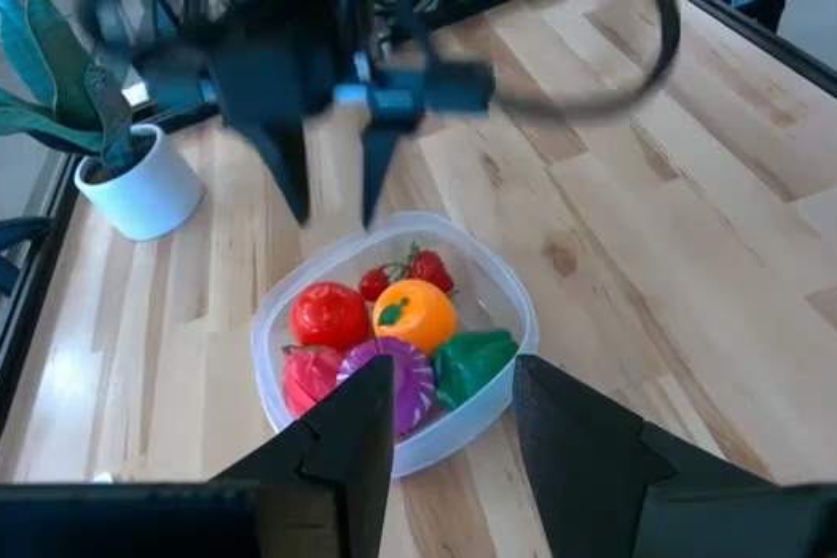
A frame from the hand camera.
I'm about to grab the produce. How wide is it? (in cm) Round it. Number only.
5
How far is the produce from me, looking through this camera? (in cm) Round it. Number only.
31
